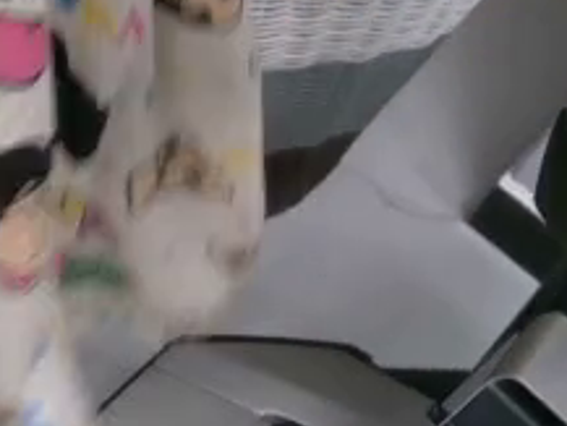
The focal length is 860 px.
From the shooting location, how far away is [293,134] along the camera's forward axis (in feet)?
2.913

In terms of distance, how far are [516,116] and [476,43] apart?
0.133 m

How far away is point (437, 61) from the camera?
1.249 meters

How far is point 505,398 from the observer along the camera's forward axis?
0.461m

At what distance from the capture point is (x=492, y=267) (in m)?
1.101

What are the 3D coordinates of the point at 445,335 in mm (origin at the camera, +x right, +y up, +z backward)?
(183, -142, -1043)

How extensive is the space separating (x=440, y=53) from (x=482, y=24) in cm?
9.8

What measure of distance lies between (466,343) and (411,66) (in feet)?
1.160

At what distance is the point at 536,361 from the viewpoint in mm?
469

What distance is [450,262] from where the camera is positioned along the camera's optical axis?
1.092 meters

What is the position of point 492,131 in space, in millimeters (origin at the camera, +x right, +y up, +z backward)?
(277, 112, -1208)

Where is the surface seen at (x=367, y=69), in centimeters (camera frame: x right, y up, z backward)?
(7.6, 13.7, -82.3)

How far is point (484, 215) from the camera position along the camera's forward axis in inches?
42.94

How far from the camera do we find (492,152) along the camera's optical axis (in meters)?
1.189

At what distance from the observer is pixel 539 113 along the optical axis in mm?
1242
